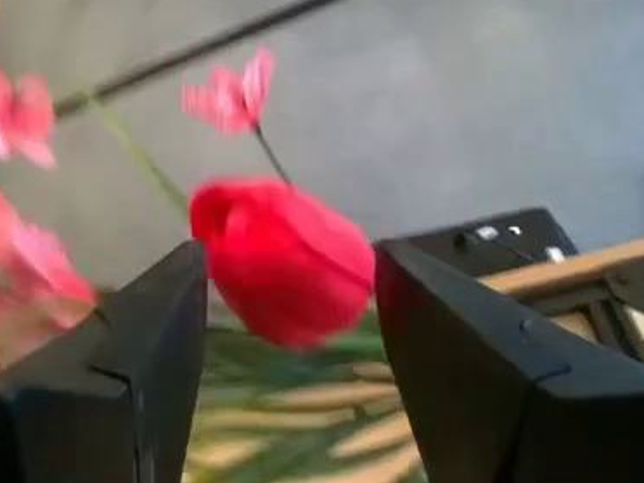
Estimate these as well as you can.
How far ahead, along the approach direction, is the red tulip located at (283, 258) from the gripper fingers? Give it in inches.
0.3 in
